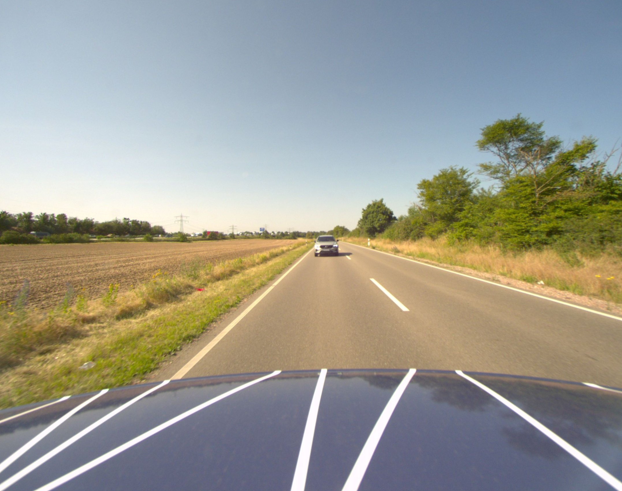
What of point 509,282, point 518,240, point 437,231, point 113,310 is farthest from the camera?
point 437,231

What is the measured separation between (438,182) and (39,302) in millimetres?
22559

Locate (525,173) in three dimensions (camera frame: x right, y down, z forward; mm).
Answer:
(9762, -3254, 11259)

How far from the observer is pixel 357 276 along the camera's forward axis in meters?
10.4

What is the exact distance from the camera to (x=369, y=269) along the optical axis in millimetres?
12568

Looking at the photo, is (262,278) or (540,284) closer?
(540,284)

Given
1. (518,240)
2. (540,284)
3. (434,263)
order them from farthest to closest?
(434,263) → (518,240) → (540,284)

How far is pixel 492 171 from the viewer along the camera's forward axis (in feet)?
39.8

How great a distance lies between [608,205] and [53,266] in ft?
98.0

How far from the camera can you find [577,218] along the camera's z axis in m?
9.85

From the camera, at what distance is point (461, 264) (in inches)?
474

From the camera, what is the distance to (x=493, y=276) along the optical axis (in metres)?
9.49

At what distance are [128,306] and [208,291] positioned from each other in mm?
2639

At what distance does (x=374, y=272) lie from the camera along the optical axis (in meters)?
11.4

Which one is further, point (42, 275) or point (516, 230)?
point (42, 275)

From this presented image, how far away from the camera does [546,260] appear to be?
32.4 ft

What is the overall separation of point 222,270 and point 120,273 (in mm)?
7130

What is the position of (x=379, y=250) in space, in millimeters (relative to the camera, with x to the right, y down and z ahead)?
(7189, 504, 26718)

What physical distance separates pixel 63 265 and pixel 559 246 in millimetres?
29254

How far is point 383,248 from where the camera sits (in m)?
27.7

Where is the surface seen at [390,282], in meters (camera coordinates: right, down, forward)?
(2.79, 1.28, 8.96)

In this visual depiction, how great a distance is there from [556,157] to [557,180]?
1158 millimetres

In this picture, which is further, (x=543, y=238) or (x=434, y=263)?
(x=434, y=263)
